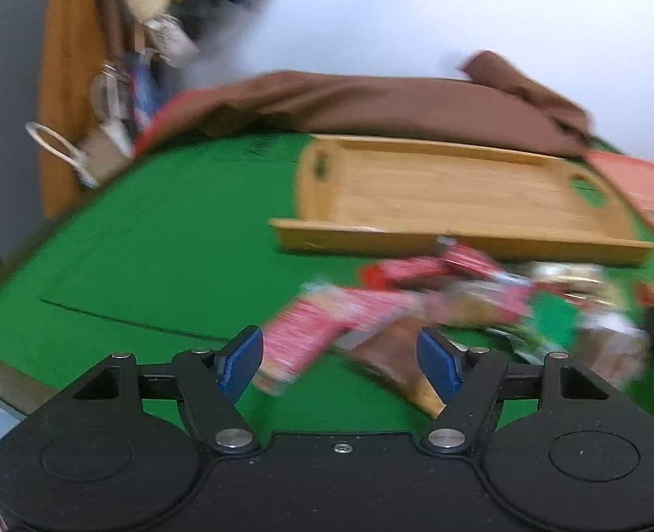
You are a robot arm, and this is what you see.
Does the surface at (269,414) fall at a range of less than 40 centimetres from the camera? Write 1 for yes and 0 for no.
1

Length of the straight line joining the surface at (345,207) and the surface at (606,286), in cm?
24.6 centimetres

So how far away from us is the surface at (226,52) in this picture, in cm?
98.8 centimetres

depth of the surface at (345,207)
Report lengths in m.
0.342 metres

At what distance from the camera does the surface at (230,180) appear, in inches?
16.8 inches

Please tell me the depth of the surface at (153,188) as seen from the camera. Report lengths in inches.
16.3 inches

